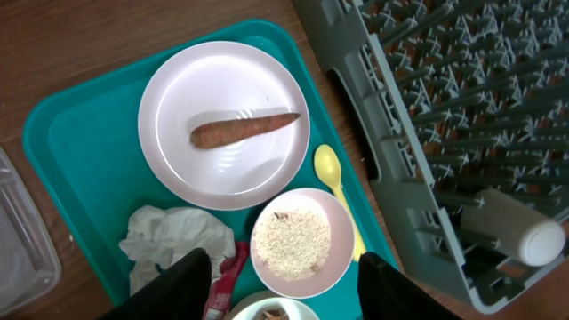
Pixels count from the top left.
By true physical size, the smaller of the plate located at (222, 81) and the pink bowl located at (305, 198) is the pink bowl.
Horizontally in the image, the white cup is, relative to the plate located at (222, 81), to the right.
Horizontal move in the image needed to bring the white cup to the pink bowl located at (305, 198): left.
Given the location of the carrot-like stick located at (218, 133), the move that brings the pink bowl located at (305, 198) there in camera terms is 94 millimetres to the left, 73 millimetres up and 35 millimetres back.
